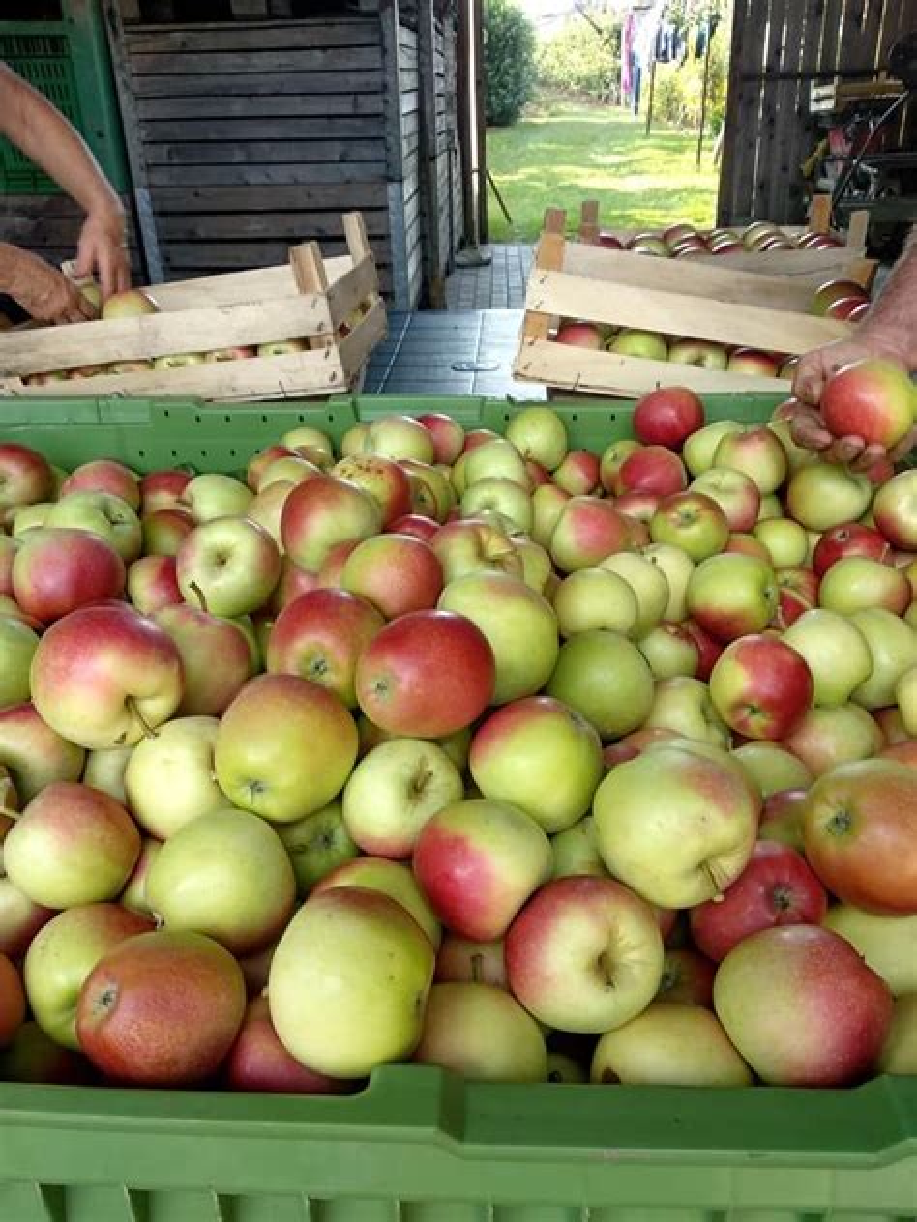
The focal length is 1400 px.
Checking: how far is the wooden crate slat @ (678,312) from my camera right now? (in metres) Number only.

2.04

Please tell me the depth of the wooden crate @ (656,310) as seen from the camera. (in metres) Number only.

2.04

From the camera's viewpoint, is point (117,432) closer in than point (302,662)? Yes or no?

no

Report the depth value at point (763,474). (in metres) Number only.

1.64

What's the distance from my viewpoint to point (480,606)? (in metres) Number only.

1.29

